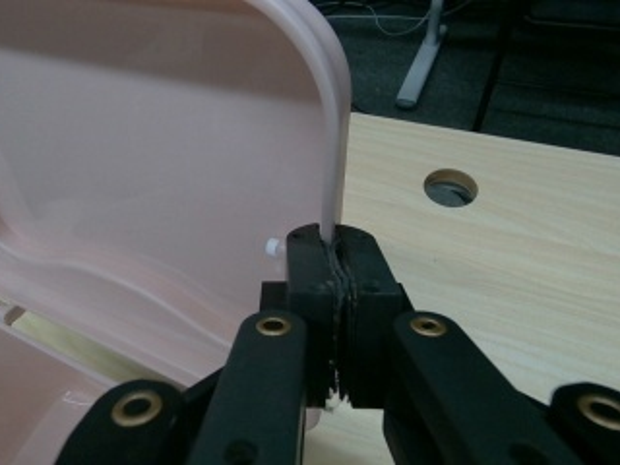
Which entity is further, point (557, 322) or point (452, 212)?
point (452, 212)

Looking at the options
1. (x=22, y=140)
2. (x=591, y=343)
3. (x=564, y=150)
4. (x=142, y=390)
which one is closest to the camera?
(x=142, y=390)

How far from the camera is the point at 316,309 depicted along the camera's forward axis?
0.258 feet

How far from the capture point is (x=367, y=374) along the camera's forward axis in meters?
0.079

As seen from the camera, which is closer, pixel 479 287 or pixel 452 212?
pixel 479 287

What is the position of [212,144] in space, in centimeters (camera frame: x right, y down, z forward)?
(-3.7, -3.3, 15.5)

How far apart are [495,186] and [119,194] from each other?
0.339m

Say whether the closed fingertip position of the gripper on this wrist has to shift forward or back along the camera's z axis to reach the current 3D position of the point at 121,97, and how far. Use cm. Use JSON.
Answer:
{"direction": "forward", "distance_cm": 4.9}

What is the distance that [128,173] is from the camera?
0.580 feet

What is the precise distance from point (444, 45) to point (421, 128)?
1368 mm

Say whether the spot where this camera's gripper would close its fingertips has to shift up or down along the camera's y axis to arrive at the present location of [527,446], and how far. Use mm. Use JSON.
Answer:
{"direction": "down", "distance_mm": 18}

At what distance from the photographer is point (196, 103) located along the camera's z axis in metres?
0.147

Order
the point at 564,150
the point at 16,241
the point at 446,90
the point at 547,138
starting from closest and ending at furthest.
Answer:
the point at 16,241
the point at 564,150
the point at 547,138
the point at 446,90

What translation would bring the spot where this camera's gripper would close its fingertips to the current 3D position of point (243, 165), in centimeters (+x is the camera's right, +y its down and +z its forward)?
(-2.8, -3.1, 4.0)

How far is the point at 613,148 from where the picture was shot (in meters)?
1.262

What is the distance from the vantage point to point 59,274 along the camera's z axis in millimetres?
207

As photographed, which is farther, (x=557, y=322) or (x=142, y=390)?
(x=557, y=322)

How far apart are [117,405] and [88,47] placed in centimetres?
15.0

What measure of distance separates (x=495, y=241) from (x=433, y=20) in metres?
1.405

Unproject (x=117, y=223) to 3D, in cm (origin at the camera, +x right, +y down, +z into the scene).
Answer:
(-9.0, -0.4, 19.2)

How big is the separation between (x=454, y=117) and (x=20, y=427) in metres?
1.386

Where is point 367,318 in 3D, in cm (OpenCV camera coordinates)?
(1.0, 1.6, 7.7)

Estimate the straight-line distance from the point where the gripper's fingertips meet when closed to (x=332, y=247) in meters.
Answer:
0.010

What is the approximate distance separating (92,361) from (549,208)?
0.412m

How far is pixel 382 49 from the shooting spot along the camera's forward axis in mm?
1646

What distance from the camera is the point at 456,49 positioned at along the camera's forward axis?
1.601 metres

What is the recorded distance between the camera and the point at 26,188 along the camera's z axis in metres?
0.201
